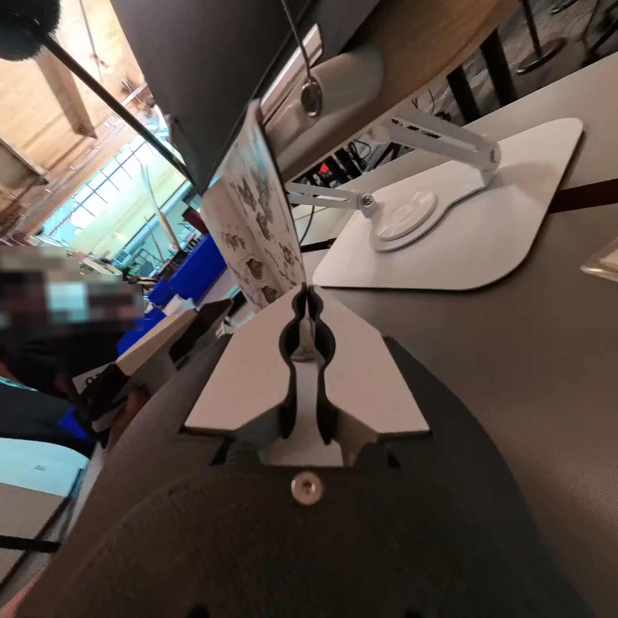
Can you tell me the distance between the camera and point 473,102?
145.6 cm

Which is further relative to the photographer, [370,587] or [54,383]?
[54,383]

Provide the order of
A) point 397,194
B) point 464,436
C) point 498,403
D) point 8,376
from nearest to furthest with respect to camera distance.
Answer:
point 464,436 < point 498,403 < point 397,194 < point 8,376

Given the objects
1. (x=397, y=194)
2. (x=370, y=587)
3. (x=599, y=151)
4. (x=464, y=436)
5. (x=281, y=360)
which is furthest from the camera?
(x=397, y=194)

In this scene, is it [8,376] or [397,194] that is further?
[8,376]

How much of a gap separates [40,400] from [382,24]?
1.796 m

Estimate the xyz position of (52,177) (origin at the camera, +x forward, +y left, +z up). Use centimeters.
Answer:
(475.8, 469.9, 241.9)

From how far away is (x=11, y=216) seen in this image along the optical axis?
4.562 m

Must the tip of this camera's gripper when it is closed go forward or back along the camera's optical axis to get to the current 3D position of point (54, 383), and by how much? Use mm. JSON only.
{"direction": "forward", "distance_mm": 801}

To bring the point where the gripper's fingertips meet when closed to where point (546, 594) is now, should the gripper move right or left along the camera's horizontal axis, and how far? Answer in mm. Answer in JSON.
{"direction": "right", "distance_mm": 37}

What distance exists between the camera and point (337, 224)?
1.320 ft

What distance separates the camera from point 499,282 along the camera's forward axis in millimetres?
158

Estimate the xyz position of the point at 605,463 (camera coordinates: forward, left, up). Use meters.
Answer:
(0.090, -0.102, -0.053)

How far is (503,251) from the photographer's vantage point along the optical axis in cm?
16.4

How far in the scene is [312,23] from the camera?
9.5 centimetres

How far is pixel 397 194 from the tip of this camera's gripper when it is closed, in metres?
0.223

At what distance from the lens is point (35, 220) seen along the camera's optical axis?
15.684ft

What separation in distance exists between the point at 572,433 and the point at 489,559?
9.3 cm

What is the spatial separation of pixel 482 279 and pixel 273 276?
135mm

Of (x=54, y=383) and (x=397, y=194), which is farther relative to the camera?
(x=54, y=383)

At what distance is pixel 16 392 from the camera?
1204 mm

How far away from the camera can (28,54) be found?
1.201m

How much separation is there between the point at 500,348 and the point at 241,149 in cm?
17.0

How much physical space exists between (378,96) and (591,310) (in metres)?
0.132

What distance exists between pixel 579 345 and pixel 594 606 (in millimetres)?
88

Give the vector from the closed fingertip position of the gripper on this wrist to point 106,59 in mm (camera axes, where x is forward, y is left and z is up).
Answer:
(3980, 3224, 3964)

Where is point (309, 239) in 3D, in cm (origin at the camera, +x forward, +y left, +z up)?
(44.9, -0.1, 11.9)
